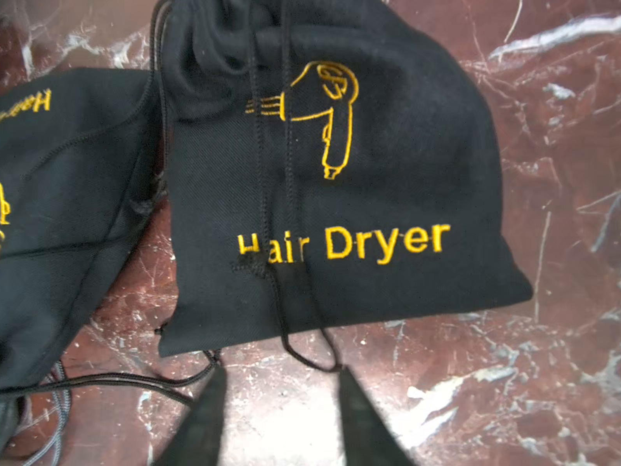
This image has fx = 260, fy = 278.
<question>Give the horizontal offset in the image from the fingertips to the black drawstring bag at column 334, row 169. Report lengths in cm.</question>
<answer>right 2.6</answer>
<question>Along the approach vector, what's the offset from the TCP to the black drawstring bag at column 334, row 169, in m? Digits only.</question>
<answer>0.067</answer>
